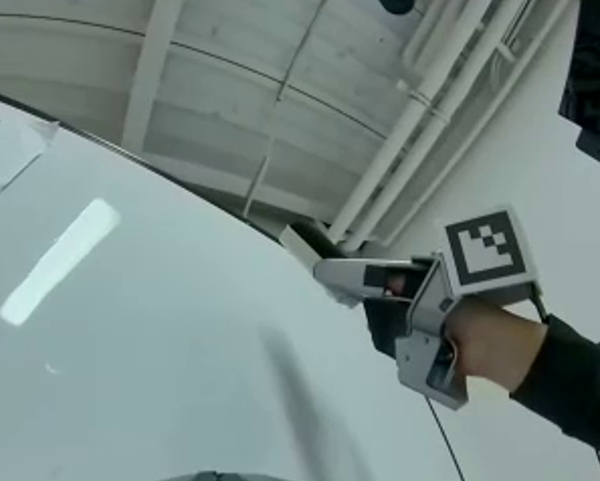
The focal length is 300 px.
[request] Okay, point column 475, row 471 versus point column 473, row 195: which one's closer to the camera?
A) point column 475, row 471
B) point column 473, row 195
[reply] A) point column 475, row 471
[request] Could you estimate how far point column 73, row 122 is from the camera?
A) 1287 mm
B) 691 mm
C) 371 mm
[reply] A) 1287 mm
[request] In this picture, how far from the camera is point column 132, row 128?
A) 1275 mm
B) 582 mm
[reply] A) 1275 mm
